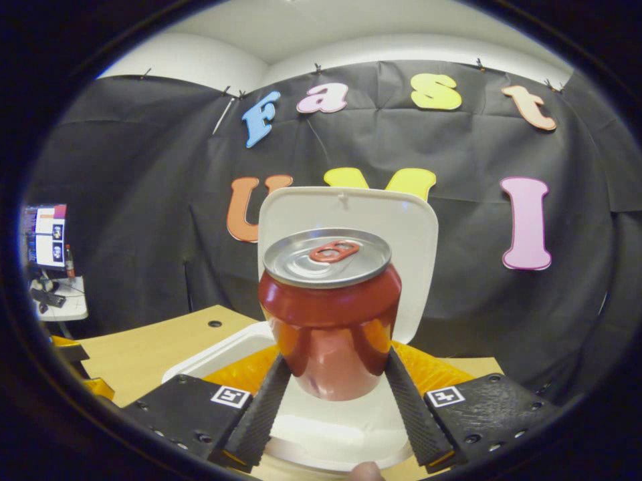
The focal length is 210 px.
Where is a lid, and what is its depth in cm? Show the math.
Pixel: (321, 258)
Endpoints: (263, 258), (390, 258)
Apparent span = 390 - 263 = 127 px
Real span ~ 5.4 cm
Distance = focal length * real span / apparent span = 210 * 5.4 / 127 = 8.9 cm
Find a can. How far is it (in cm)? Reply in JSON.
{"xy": [330, 286], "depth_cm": 7.5}
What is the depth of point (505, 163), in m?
0.45
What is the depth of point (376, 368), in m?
0.11
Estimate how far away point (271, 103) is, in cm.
80.3
